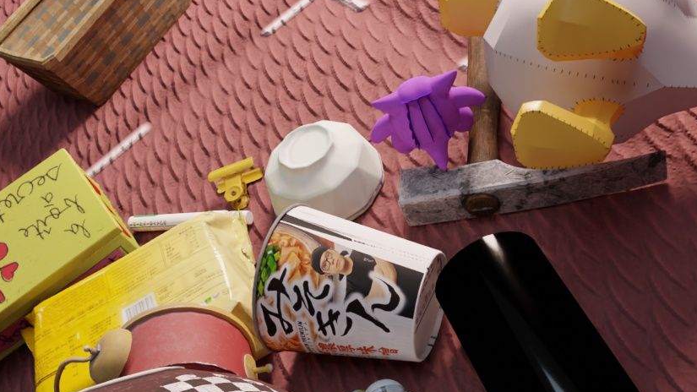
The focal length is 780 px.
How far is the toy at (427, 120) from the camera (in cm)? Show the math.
Edge pixels: (449, 71), (407, 153)
Actual size ≈ 7.7 cm
Size in pixels = sqrt((449 - 407)^2 + (153 - 71)^2) = 92 px
Distance from the camera = focal length * actual size / size in pixels = 780 * 7.7 / 92 = 65.3 cm
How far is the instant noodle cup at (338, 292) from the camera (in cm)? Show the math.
Edge pixels: (256, 264), (445, 263)
Actual size ≈ 14.9 cm
Size in pixels = sqrt((445 - 256)^2 + (264 - 263)^2) = 189 px
Distance from the camera = focal length * actual size / size in pixels = 780 * 14.9 / 189 = 61.5 cm
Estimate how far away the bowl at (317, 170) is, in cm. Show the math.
Edge pixels: (264, 173), (384, 173)
Actual size ≈ 11.4 cm
Size in pixels = 384 - 264 = 120 px
Distance from the camera = focal length * actual size / size in pixels = 780 * 11.4 / 120 = 74.1 cm
